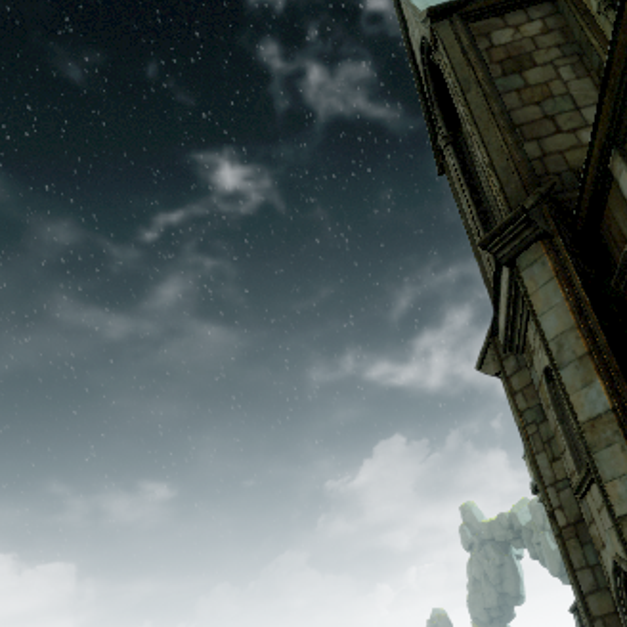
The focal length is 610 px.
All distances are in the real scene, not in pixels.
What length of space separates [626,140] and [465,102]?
4350 mm

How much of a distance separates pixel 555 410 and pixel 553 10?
7.64 meters

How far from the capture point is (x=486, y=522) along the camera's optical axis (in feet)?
248

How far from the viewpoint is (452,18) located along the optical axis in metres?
12.1

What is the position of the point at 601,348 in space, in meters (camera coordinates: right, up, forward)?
(3.75, -0.47, 7.63)

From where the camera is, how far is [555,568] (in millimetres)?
64085

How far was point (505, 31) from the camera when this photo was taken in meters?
11.8

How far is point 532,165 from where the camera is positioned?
9983 mm

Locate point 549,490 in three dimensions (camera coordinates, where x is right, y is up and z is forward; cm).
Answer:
(431, -322, 1058)

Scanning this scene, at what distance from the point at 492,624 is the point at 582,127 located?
77724 millimetres

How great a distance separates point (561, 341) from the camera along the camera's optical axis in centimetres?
801

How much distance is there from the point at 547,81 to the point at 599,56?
897mm

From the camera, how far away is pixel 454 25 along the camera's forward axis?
12.0 meters

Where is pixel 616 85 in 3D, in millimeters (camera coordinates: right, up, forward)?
(3455, 2557, 6848)

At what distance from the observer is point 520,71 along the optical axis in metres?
11.2

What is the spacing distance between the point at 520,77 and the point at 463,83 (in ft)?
3.35

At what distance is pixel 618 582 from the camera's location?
855 cm
